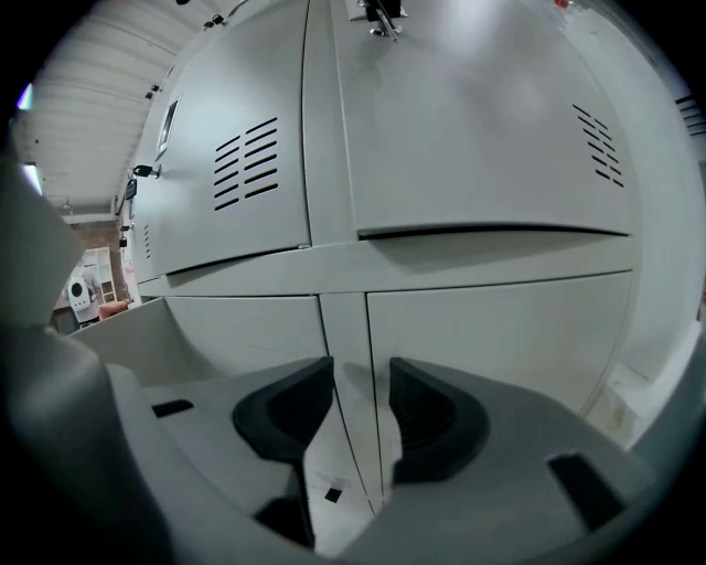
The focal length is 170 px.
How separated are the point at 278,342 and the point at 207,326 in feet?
0.330

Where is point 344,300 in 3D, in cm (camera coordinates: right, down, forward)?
(-0.7, 1.4, 10.0)

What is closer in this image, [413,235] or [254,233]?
[413,235]

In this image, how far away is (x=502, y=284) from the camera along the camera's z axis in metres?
0.077

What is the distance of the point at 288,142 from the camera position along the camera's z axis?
0.087 m

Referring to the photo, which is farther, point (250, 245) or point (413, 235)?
point (250, 245)

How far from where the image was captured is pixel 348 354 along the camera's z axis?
10.9 cm

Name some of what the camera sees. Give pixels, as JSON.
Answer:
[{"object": "vented panel", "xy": [485, 120]}]

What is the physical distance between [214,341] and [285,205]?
16.6 cm

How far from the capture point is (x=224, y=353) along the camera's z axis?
143 millimetres

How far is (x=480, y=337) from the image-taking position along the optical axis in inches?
3.36

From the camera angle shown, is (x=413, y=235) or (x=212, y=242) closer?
(x=413, y=235)

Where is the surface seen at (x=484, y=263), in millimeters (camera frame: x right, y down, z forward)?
(68, -8, 75)

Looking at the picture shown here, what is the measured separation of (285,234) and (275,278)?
0.031 metres

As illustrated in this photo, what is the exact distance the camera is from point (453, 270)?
0.081 metres

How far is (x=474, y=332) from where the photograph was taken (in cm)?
8.6

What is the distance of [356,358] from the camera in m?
0.108

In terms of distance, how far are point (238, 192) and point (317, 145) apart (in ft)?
0.219
